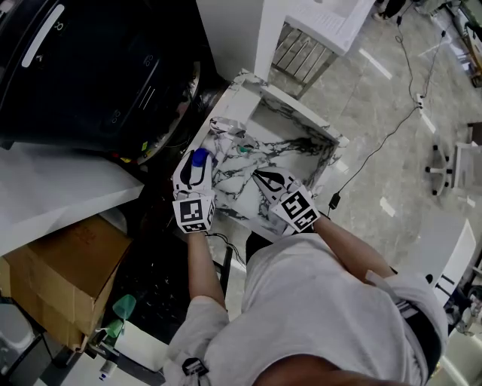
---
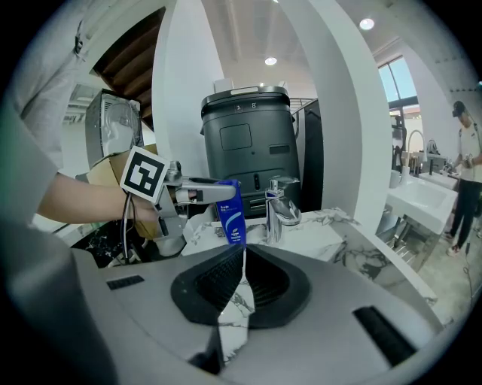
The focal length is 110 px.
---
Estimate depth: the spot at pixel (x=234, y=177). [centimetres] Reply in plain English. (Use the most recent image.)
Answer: Roughly 61.8cm from the viewpoint.
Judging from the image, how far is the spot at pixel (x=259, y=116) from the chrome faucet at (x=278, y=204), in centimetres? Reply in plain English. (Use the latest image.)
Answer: Roughly 51.2cm in a straight line.
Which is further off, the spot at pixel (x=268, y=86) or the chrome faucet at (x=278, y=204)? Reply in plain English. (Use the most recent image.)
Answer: It would be the spot at pixel (x=268, y=86).
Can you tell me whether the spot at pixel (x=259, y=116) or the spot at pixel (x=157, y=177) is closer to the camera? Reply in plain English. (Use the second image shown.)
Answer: The spot at pixel (x=157, y=177) is nearer the lens.
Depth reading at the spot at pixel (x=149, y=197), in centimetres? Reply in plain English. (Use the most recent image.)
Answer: About 13.1cm.
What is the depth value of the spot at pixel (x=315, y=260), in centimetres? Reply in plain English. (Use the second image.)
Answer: Its depth is about 6.4cm.
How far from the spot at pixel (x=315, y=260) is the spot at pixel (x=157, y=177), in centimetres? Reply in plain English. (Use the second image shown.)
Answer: My estimate is 19.5cm.
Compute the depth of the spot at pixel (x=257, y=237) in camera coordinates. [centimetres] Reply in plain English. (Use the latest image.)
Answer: It's about 30.5cm away.
